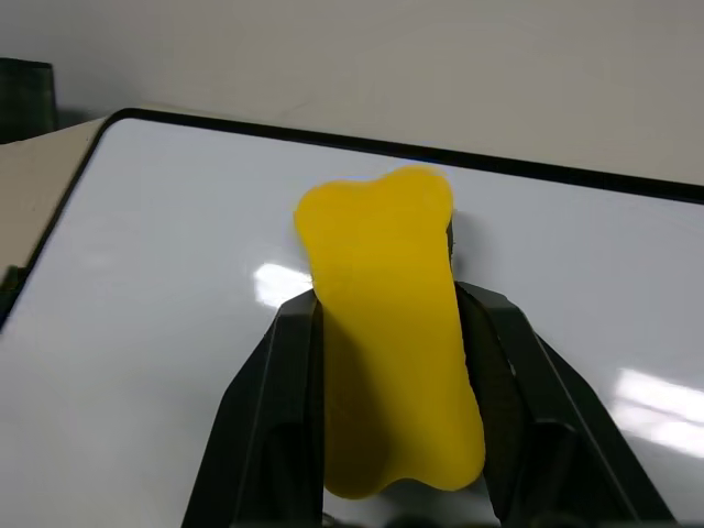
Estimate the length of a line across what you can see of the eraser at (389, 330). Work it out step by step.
True size ≈ 6.3 cm
Opposite edges: (371, 180), (407, 478)
Size in pixels = √((407 − 371)² + (478 − 180)²) = 300 px
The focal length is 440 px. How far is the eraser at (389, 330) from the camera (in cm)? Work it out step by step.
Distance = focal length × true size / size in pixels = 440 × 6.3 / 300 = 9.2 cm
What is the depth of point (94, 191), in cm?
14.9
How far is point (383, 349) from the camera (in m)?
0.085
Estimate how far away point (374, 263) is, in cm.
9.2
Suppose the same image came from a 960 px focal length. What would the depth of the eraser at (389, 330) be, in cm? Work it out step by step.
Distance = focal length × true size / size in pixels = 960 × 6.3 / 300 = 20.2 cm
